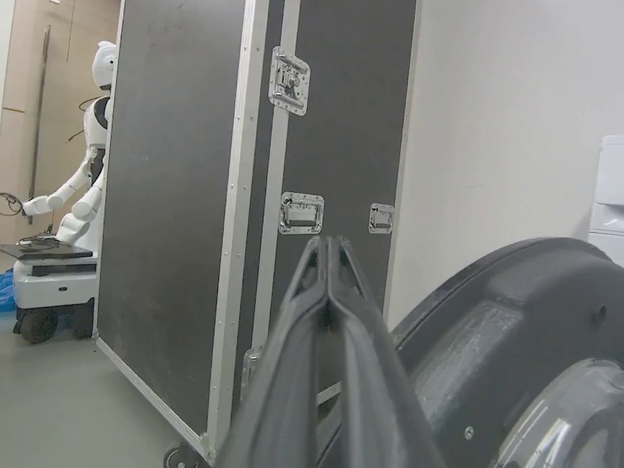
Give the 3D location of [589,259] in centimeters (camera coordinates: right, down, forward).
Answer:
(20.0, 1.9, 22.2)

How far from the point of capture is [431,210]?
3.768 ft

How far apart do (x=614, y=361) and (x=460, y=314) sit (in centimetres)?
17.4

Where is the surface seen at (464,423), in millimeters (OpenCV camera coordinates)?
(76, 95, 160)

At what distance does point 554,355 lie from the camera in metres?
0.197

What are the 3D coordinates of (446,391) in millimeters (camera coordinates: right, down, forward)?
(66, 77, 159)

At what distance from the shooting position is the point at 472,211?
3.443ft

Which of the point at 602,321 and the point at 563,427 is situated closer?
the point at 563,427

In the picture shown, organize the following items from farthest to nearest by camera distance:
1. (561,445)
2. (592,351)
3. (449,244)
(449,244)
(592,351)
(561,445)

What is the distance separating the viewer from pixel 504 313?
7.09 inches

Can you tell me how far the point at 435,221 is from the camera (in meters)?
1.142

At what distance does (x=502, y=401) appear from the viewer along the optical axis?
17.5cm

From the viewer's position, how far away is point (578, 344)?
8.30 inches

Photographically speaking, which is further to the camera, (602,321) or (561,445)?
(602,321)

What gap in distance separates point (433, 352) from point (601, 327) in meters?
0.159

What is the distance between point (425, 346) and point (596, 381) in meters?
0.144

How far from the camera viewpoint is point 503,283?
191 millimetres

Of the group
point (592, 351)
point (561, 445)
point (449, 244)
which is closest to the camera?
point (561, 445)

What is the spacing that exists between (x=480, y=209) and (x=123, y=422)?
131.0cm

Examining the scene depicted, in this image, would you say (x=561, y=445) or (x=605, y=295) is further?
(x=605, y=295)

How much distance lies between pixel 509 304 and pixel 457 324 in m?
0.034

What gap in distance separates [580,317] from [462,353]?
0.112 m

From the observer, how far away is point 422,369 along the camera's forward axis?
0.169 metres
